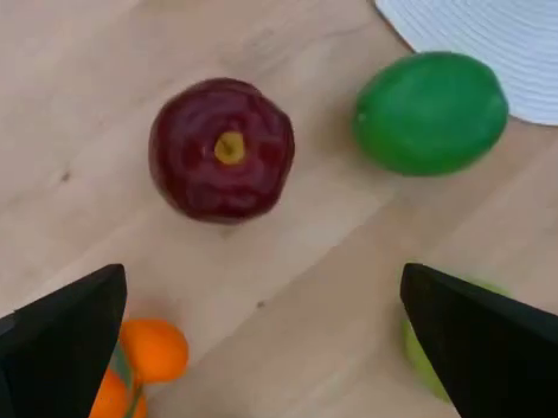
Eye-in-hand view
If the green lime seen at (x=431, y=113) had been mistakenly moved to exactly where the dark red apple seen at (x=222, y=150) is, which way would it need to go back in the image, right or left?
Right

After a horizontal mirror of the image, is the dark red apple seen at (x=222, y=150) found to the right or left of the green lime seen at (x=431, y=113)?
Right

